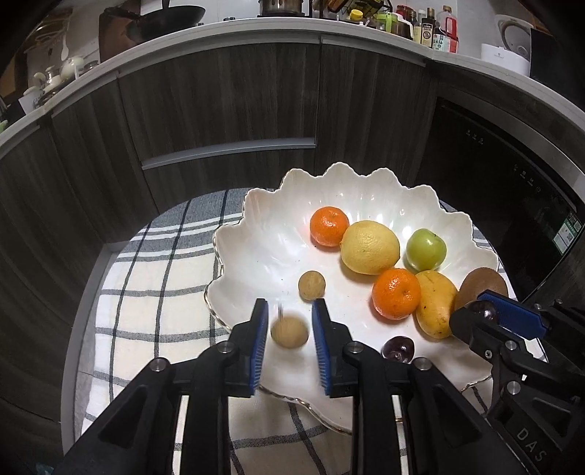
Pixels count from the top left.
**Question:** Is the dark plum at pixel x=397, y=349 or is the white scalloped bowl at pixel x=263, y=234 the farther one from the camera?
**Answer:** The white scalloped bowl is deeper.

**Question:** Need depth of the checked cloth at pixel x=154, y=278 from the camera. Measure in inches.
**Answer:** Its depth is about 9.3 inches.

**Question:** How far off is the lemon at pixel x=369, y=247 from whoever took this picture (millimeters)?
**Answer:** Maybe 198 millimeters.

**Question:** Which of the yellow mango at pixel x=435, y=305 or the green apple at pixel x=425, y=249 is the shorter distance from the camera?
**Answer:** The yellow mango, it seems.

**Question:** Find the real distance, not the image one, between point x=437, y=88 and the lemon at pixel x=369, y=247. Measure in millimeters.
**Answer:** Estimated: 725 millimeters.

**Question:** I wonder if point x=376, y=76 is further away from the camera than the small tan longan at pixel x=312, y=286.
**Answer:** Yes.

